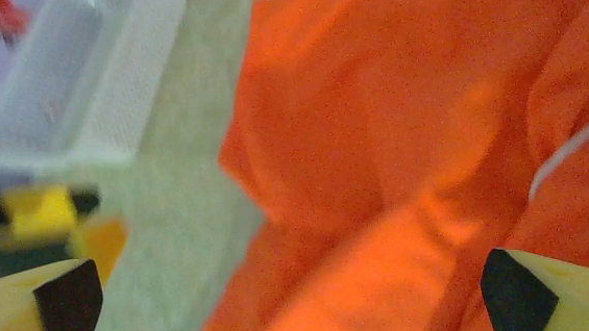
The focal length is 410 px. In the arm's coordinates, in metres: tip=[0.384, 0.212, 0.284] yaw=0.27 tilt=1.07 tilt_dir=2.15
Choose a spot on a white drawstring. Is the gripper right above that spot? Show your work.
White drawstring: at (579, 141)
Spot straight below the gripper: (464, 327)
Gap right in the picture ≈ 0.099 m
Gap up in the picture ≈ 0.105 m
Picture right, in the arm's axes = (cos(yaw), sin(yaw)) = (cos(0.27), sin(0.27)) = (0.964, 0.267)
Picture up, in the arm's axes = (-sin(yaw), cos(yaw)) = (-0.267, 0.964)
Move = gap right × picture right + gap up × picture up = 0.099 × (0.964, 0.267) + 0.105 × (-0.267, 0.964) = (0.067, 0.128) m
New position = tip + move = (0.384, 0.212) + (0.067, 0.128) = (0.451, 0.340) m
Length of the move = √(0.067² + 0.128²) = 0.144 m
Lined up (within 0.02 m)? 0.144 ≥ 0.02, so no
